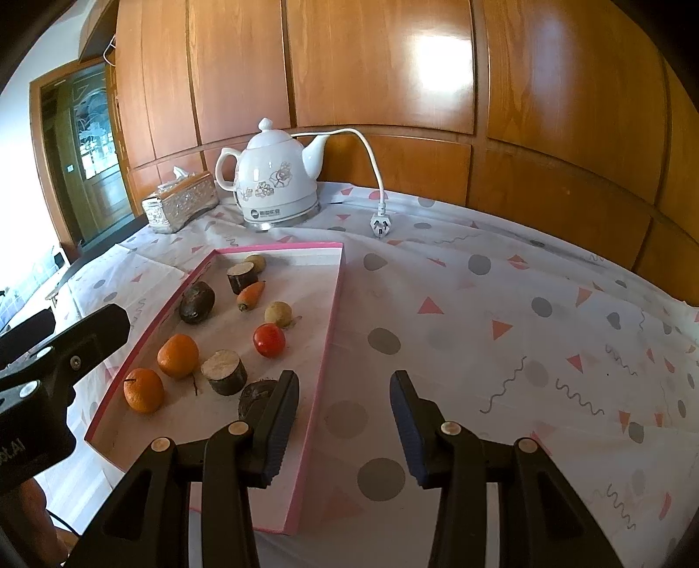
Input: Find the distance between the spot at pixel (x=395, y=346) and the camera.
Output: 23.1 centimetres
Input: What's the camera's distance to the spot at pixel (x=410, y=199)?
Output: 43.7 centimetres
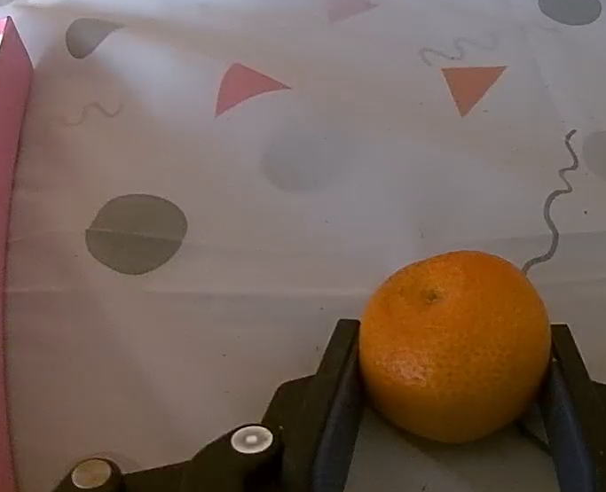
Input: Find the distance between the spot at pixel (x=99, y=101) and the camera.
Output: 19.8 centimetres
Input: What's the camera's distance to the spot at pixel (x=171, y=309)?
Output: 13.6 centimetres
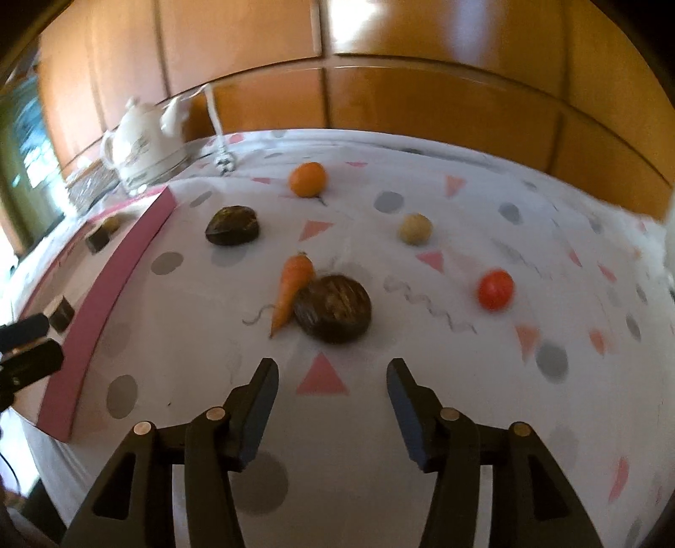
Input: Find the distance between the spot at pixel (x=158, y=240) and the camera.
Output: 22.0 centimetres
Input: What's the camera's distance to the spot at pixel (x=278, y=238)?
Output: 21.1 centimetres
